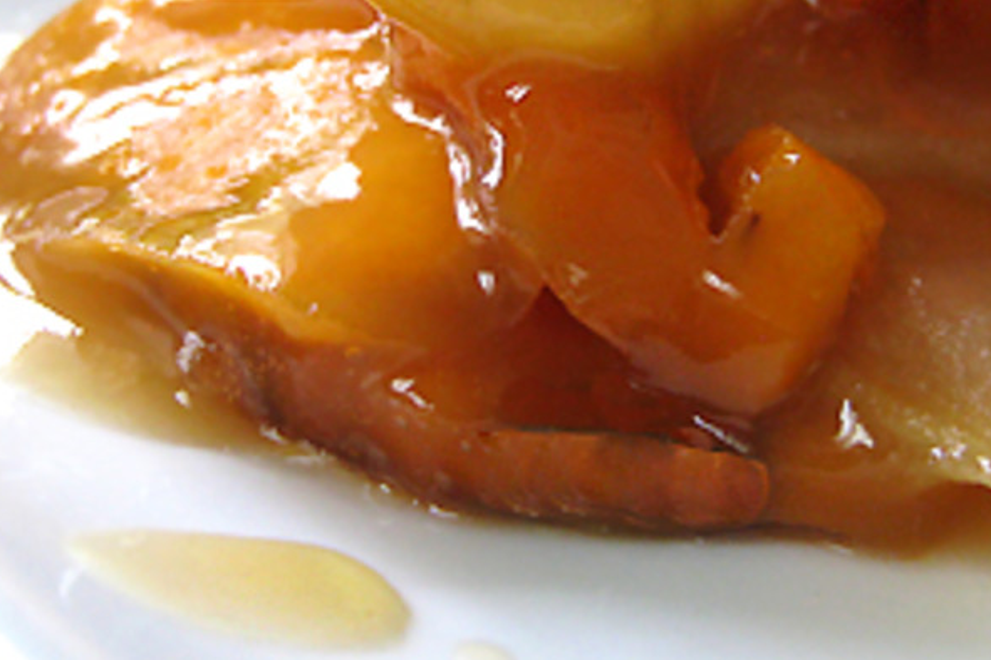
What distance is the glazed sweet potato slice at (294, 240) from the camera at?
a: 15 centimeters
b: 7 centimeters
a

